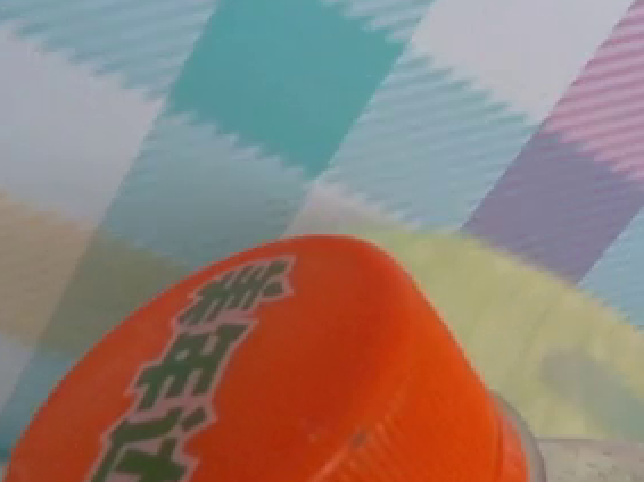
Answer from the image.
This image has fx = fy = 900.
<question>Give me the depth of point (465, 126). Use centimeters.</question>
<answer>47.6</answer>
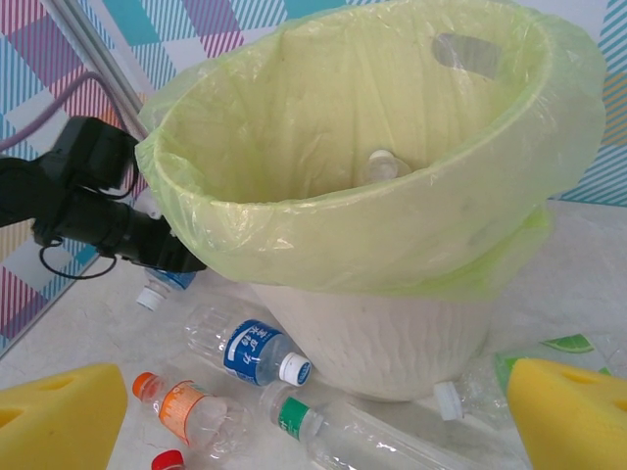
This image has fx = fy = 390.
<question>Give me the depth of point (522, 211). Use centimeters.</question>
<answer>19.2</answer>
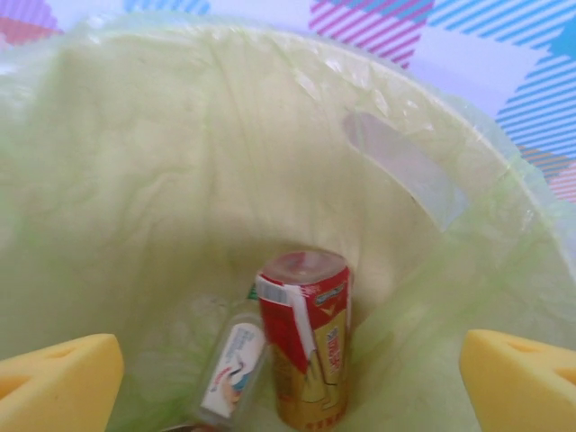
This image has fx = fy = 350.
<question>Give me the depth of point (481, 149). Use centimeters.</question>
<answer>14.6</answer>
